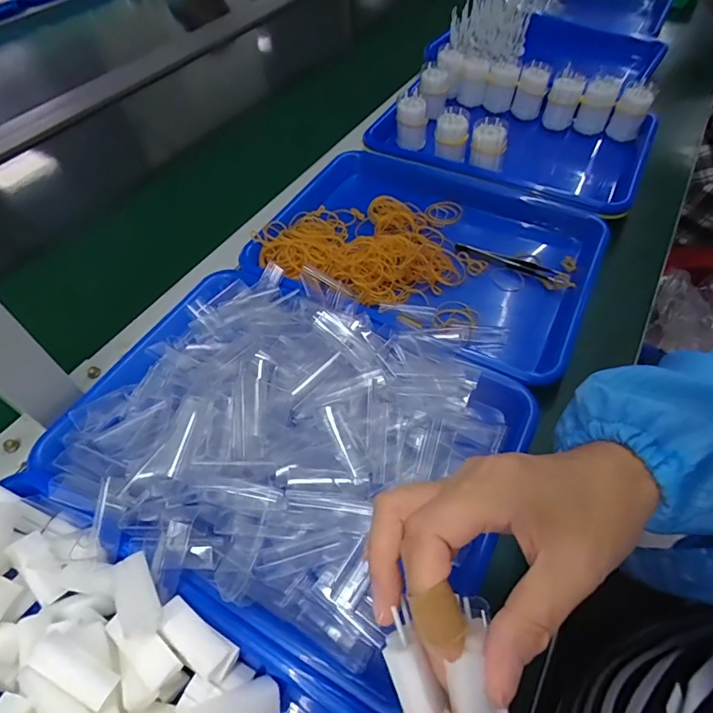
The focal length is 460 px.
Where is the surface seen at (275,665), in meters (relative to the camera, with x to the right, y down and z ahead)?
(-0.047, 0.180, 0.268)

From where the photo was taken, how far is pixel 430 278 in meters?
0.472

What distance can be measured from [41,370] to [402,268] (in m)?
0.325

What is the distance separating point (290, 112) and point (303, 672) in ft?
4.501

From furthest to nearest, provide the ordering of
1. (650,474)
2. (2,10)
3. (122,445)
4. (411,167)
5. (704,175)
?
(2,10) → (704,175) → (411,167) → (122,445) → (650,474)

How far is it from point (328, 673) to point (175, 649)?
88 mm

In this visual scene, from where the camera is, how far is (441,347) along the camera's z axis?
0.393 meters

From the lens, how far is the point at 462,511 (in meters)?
0.189

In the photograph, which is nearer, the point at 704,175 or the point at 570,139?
the point at 570,139

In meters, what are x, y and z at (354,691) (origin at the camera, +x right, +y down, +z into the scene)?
(-0.001, 0.188, 0.259)

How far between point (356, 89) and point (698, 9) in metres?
0.687

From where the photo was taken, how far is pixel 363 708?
0.835 feet

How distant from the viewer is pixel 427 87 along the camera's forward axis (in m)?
0.635

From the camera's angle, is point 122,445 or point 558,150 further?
point 558,150

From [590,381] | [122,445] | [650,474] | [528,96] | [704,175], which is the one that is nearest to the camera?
[650,474]

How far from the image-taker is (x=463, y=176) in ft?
1.794

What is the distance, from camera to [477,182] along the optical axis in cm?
53.9

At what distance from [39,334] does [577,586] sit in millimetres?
1122

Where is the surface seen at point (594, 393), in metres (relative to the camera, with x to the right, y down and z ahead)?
(0.132, 0.020, 0.255)

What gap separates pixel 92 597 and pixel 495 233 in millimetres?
528

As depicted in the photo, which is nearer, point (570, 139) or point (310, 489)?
point (310, 489)

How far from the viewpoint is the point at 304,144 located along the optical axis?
138.8 centimetres

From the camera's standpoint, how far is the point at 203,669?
258 millimetres
